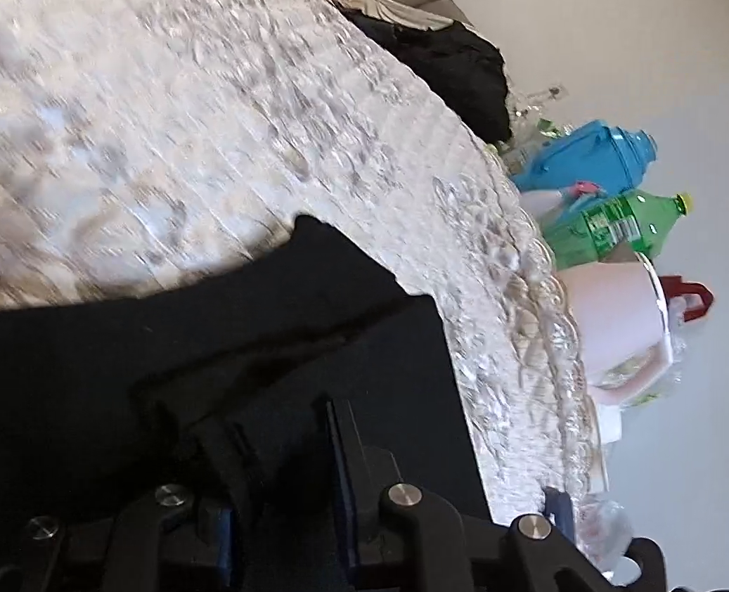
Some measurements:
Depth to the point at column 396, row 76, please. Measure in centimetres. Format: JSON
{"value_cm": 48.6}
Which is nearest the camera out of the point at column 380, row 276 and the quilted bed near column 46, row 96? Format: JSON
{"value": "quilted bed near column 46, row 96"}
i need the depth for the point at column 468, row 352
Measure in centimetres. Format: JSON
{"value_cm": 34.4}
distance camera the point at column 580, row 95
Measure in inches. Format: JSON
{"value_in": 71.1}
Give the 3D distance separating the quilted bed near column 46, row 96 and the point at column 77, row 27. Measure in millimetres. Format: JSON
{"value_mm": 48}
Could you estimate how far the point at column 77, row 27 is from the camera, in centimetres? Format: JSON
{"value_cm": 12.3}
